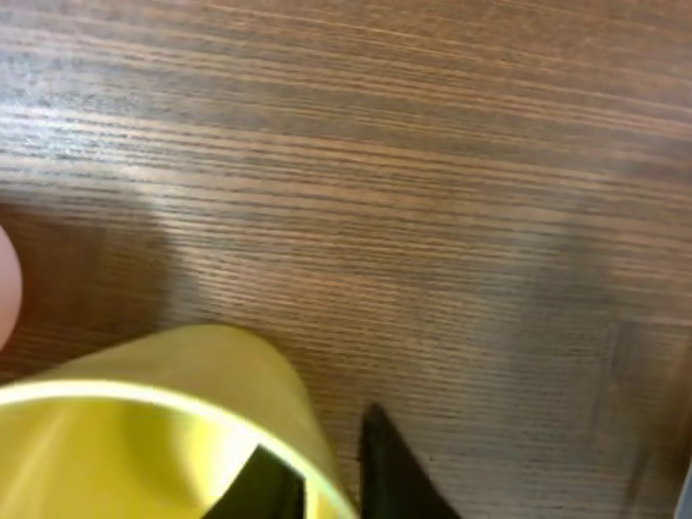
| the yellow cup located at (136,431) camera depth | 13.3cm |
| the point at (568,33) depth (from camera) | 15.1cm |
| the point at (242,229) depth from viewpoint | 13.9cm |
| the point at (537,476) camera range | 15.5cm |
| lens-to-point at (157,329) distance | 13.7cm |
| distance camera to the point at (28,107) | 13.0cm |
